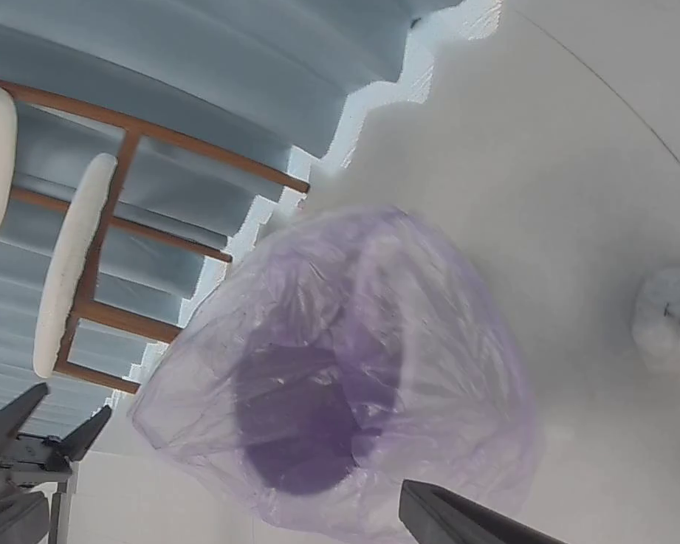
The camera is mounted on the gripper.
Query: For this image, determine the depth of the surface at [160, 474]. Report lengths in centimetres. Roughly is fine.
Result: About 106 cm.
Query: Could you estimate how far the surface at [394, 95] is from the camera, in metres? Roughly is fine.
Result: About 0.69 m.
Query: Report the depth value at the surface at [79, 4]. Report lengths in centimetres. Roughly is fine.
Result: About 44 cm.
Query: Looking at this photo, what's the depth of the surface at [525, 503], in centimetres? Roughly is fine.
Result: About 34 cm.
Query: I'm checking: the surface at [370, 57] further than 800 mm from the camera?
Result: No.
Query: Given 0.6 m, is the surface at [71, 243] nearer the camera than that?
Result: Yes.
